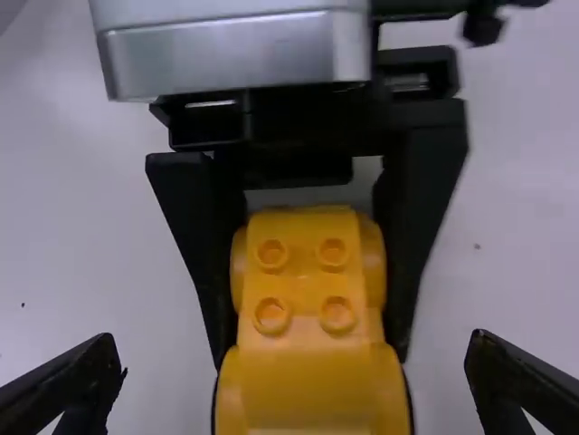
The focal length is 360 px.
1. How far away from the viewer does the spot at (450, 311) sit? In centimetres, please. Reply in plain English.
Looks like 14.7 centimetres.
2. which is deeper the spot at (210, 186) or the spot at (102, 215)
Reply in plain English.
Probably the spot at (102, 215).
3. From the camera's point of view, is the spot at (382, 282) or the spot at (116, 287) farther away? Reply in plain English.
The spot at (116, 287), by depth.
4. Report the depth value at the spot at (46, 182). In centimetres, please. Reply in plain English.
20.7 centimetres.
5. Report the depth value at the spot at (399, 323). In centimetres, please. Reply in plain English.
Its depth is about 12.1 centimetres.
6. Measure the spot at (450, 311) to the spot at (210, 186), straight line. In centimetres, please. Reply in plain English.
It comes to 11.0 centimetres.
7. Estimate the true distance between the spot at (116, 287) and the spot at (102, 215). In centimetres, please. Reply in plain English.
Around 4.7 centimetres.
